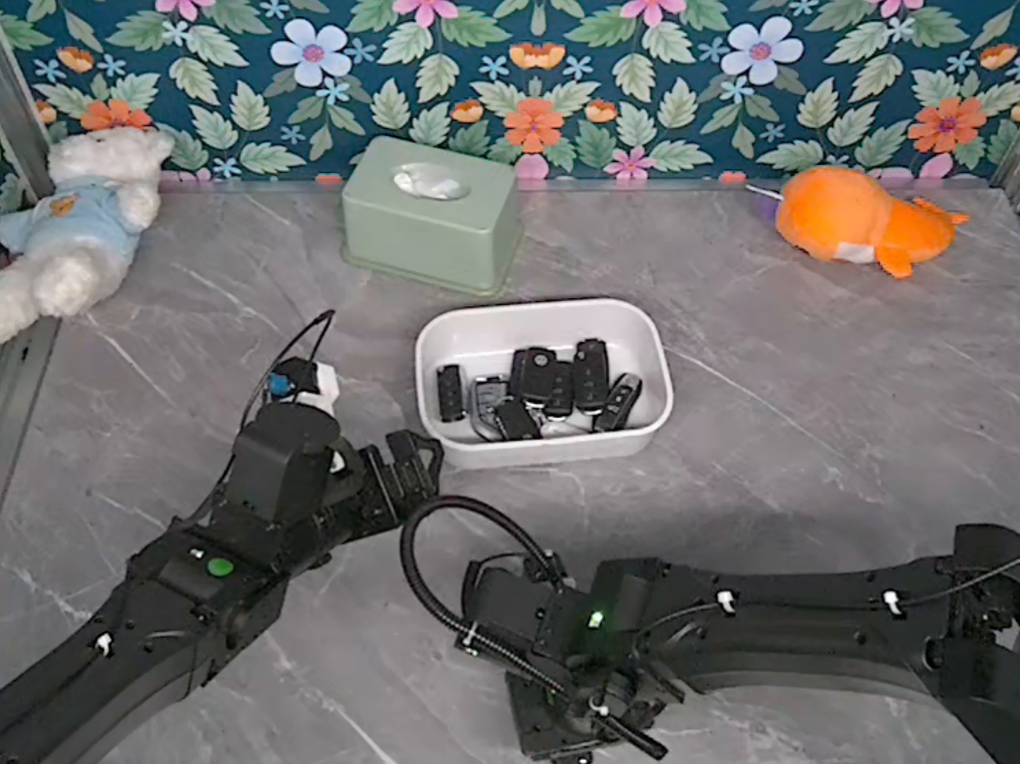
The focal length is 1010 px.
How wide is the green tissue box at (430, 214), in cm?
19.4
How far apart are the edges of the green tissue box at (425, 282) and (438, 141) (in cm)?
15.7
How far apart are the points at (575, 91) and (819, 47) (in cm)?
27.3
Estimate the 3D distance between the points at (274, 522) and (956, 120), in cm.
95.1
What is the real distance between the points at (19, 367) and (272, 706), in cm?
48.1
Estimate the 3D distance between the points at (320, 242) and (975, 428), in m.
0.728
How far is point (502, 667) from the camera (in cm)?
67.5
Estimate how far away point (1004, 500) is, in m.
0.981
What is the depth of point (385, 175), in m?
1.111
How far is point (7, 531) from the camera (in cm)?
95.3
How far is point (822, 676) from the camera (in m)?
0.517
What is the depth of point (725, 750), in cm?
82.7
